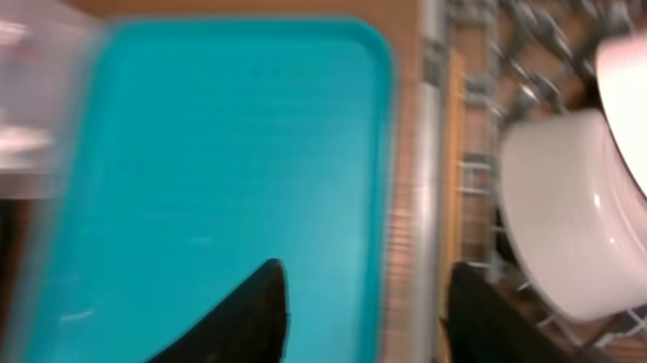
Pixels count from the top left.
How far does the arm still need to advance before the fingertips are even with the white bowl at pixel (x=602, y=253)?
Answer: 8 centimetres.
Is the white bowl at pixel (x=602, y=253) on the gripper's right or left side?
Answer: Right.
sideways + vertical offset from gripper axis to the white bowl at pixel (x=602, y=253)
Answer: 11 centimetres to the right / 6 centimetres down.
